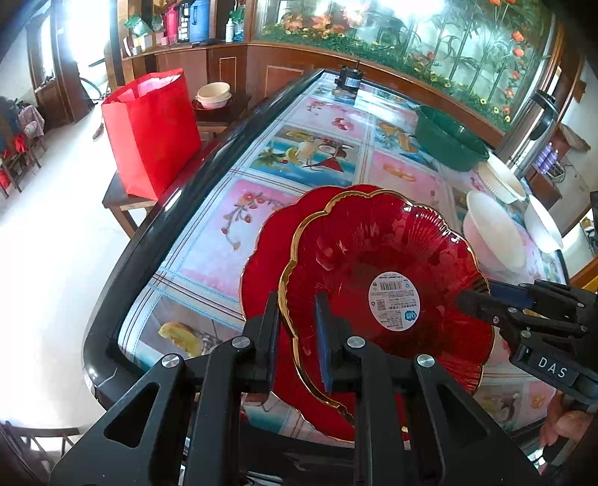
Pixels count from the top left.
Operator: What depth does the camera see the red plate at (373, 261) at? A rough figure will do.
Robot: Looks like 17 cm.
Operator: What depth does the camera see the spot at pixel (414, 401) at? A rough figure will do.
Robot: Looks like 6 cm.
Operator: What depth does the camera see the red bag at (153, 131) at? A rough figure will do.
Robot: Looks like 40 cm.
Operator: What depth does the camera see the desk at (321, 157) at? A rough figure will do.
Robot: Looks like 29 cm.
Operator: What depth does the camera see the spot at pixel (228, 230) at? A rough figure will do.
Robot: Looks like 21 cm.
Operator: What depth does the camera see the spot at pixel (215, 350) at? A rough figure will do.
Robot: Looks like 7 cm.
